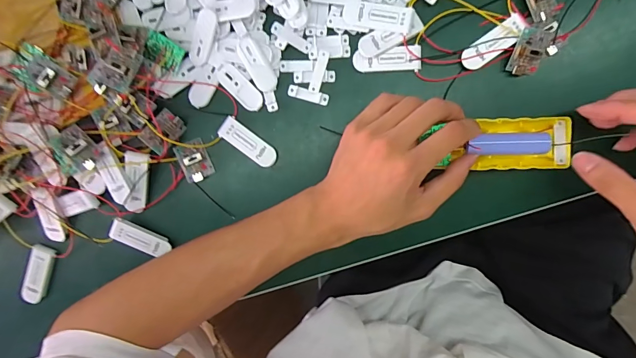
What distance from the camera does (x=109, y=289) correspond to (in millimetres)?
310

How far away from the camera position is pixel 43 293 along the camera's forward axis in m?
0.358

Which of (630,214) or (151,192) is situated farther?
(151,192)

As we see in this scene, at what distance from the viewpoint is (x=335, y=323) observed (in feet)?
1.359

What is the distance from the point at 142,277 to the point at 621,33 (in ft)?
1.464

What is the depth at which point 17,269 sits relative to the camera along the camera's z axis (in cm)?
35.8

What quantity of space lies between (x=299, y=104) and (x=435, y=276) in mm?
268

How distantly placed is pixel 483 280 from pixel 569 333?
0.106m

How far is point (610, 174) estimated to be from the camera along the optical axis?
0.857ft

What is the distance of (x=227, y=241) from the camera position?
0.297 metres

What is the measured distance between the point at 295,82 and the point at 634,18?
0.286 meters

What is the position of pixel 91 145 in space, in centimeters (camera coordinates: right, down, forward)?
(-19.1, -2.9, 31.0)

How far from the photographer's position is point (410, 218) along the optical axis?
0.936 feet

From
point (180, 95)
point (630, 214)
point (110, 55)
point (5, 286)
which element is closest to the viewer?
point (630, 214)

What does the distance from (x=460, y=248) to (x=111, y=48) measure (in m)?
0.416

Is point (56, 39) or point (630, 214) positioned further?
point (56, 39)

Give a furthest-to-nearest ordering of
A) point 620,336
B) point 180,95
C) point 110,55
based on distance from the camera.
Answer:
1. point 620,336
2. point 180,95
3. point 110,55

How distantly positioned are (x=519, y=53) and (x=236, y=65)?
23.9cm

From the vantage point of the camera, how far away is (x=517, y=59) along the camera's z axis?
0.304 metres

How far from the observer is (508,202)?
333 mm

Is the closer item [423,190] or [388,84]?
[423,190]

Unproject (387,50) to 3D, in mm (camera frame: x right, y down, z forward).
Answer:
(59, -109, 311)

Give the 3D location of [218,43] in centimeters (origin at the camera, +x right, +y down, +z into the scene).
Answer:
(-8.6, -11.8, 31.9)
